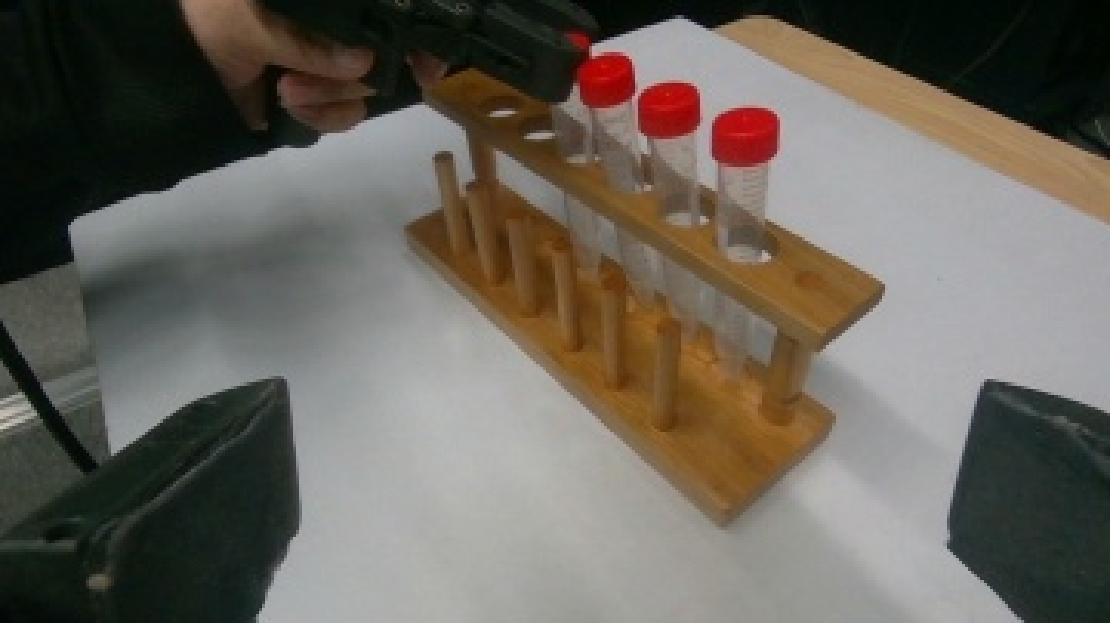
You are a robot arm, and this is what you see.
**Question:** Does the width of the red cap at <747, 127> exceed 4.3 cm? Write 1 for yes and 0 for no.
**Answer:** 0

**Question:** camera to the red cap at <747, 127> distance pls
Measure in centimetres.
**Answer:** Approximately 20.6 cm

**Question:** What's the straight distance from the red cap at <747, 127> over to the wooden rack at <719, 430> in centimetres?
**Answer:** Approximately 12.0 cm

